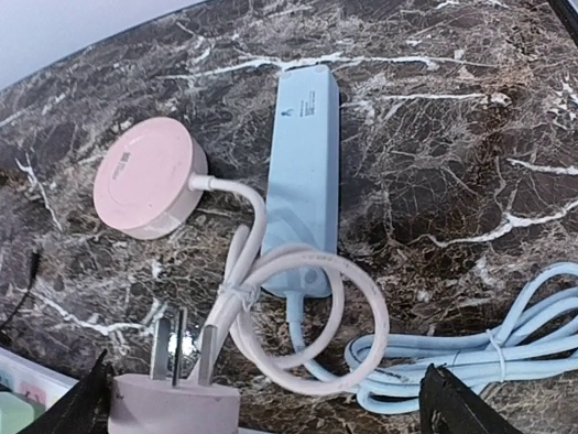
Input: How far is the plug @ <183, 418> laterally from where the fingertips are?
Output: The TCP must translate sideways to align with the plug @ <183, 418>, by 2.2 cm to the left.
Input: Checking: how far is the plug @ <183, 418> from my camera right now?
Output: From where the picture was taken, the plug @ <183, 418> is about 7.4 cm away.
